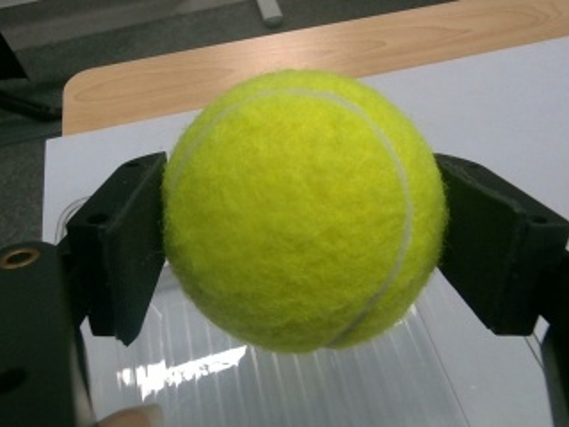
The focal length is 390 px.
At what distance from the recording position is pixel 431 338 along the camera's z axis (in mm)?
201

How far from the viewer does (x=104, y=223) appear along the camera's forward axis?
0.074 meters

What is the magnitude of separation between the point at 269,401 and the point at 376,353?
58mm

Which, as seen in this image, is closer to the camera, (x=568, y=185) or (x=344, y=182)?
(x=344, y=182)

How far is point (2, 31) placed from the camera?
143.9 centimetres

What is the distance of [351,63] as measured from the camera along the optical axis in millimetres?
347

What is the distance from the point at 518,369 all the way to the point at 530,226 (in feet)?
0.511

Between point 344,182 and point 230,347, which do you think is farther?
point 230,347

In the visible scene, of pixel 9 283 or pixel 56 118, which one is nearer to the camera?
pixel 9 283

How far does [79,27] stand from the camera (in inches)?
57.34

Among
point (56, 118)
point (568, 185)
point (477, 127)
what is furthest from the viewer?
point (56, 118)

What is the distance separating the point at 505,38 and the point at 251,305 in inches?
15.82

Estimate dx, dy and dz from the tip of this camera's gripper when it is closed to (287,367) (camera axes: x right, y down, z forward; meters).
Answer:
(0.000, 0.082, 0.085)

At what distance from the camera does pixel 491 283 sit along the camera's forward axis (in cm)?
8.5

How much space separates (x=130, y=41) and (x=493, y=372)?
1575 mm

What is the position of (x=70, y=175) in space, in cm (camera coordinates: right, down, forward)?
(-14.6, -2.6, 25.8)

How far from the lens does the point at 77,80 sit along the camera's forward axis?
13.27 inches

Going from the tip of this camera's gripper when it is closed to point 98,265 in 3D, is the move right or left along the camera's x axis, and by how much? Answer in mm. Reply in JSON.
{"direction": "left", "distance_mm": 38}

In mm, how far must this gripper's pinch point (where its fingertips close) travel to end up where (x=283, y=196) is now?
29

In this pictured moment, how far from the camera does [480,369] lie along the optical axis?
194 mm

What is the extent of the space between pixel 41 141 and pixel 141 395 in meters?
1.192

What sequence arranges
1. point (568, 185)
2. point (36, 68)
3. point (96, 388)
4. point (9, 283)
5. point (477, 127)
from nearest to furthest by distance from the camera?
point (9, 283)
point (96, 388)
point (568, 185)
point (477, 127)
point (36, 68)

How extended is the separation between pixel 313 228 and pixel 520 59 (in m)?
0.326

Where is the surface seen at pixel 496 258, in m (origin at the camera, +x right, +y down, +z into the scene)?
(0.045, 0.010, 0.084)

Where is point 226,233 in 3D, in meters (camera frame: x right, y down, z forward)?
(-0.013, 0.004, 0.083)

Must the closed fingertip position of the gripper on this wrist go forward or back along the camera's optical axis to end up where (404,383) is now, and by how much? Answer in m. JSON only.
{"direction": "forward", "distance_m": 0.082}

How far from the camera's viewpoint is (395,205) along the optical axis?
0.269ft
